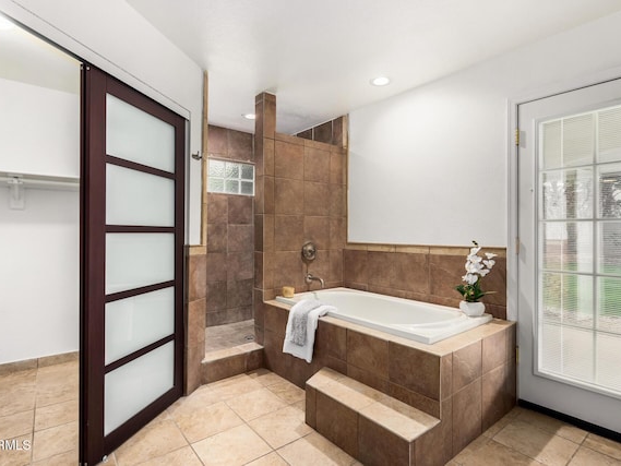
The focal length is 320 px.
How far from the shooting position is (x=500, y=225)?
2518 mm

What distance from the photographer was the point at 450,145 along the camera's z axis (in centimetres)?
282

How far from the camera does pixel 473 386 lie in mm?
1992

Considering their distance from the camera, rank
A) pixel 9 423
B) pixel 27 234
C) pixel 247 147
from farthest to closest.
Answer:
1. pixel 247 147
2. pixel 27 234
3. pixel 9 423

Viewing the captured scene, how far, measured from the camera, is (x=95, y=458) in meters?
1.68

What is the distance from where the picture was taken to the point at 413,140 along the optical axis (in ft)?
10.2

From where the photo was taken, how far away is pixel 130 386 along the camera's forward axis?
1.98 m

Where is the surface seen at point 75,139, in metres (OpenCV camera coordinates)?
(-2.14, -0.86, 2.86)

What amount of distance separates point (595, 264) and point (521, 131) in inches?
40.9

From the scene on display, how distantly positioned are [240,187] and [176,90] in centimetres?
186

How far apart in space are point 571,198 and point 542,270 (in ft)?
1.73

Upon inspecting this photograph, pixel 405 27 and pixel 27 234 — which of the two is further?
pixel 27 234

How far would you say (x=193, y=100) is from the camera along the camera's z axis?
2.60m

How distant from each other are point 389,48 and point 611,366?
2.56 m

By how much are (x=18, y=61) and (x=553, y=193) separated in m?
3.93

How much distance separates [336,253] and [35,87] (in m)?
3.21

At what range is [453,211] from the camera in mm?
2801

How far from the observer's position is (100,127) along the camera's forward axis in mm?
1731

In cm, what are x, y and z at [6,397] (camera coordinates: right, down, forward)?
(-228, 123, 234)

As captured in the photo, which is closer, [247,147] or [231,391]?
[231,391]

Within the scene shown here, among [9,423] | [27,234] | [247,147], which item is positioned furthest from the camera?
[247,147]

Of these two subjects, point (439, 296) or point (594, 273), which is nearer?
point (594, 273)

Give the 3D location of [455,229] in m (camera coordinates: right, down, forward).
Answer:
(1.24, -0.03, 2.79)
